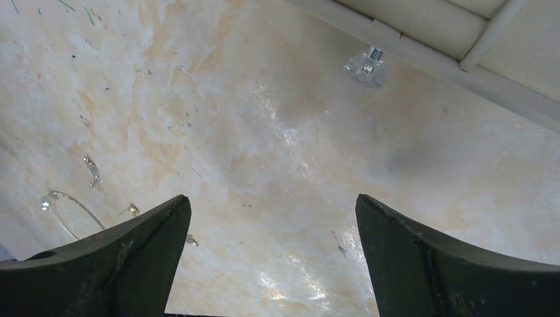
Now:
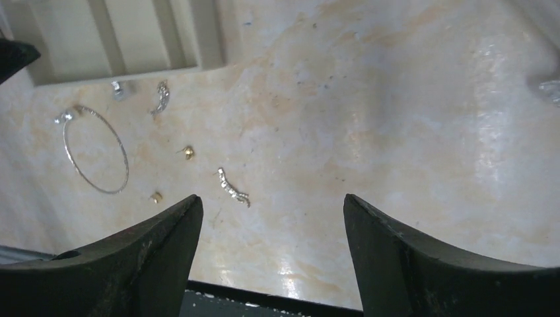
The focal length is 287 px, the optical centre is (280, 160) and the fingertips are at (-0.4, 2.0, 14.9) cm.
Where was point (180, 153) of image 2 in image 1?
[129, 212]
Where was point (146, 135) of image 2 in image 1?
[102, 203]
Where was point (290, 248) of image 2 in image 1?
[248, 275]
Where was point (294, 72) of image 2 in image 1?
[160, 120]
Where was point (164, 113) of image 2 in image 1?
[101, 181]
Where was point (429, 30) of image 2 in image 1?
[233, 40]
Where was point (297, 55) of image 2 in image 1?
[153, 103]
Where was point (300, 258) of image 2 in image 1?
[259, 283]
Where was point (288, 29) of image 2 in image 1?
[134, 82]
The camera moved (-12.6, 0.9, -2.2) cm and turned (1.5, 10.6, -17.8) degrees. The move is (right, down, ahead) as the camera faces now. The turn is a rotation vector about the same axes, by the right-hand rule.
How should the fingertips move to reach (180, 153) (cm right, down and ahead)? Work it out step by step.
Match in image 1: (129, 212)
Lens distortion: small
Without the rotation = (129, 212) rotated by (-1.5, -10.6, 17.8) degrees = (41, 163)
Parallax in x = 41 − 180 = -139 px
Pixels from centre = 41 − 280 = -239 px
Depth = (focal length × move right − pixels from centre × move ahead) ÷ parallax = (287 × (-12.6) − (-239) × (-2.2)) ÷ (-139) = (-3616.2 − 525.8) ÷ (-139) = -4142 ÷ (-139) = 29.8 cm
Right of the camera = (x − centre x) × depth ÷ focal length = (180 − 280) × 29.8 ÷ 287 = -10.4 cm
Down from the camera = (y − centre y) × depth ÷ focal length = (153 − 160) × 29.8 ÷ 287 = -0.7 cm
From the fingertips = (right, down, depth) − fingertips = (-10.4, -0.7, 29.8) − (-0.4, 2.0, 14.9) = (-10.0, -2.7, 14.9) cm
Would closing now pinch that exact spot? no
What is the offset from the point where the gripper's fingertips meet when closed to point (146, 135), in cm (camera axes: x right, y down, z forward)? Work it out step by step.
Match in image 1: (102, 203)
Lens distortion: small
Without the rotation = (102, 203) rotated by (-1.5, -10.6, 17.8) degrees = (11, 143)
Parallax in x = 11 − 146 = -135 px
Pixels from centre = 11 − 280 = -269 px
Depth = (focal length × move right − pixels from centre × move ahead) ÷ parallax = (287 × (-12.6) − (-269) × (-2.2)) ÷ (-135) = (-3616.2 − 591.8) ÷ (-135) = -4208 ÷ (-135) = 31.2 cm
Right of the camera = (x − centre x) × depth ÷ focal length = (146 − 280) × 31.2 ÷ 287 = -14.6 cm
Down from the camera = (y − centre y) × depth ÷ focal length = (135 − 160) × 31.2 ÷ 287 = -2.7 cm
From the fingertips = (right, down, depth) − fingertips = (-14.6, -2.7, 31.2) − (-0.4, 2.0, 14.9) = (-14.2, -4.7, 16.3) cm
Would closing now pinch that exact spot? no
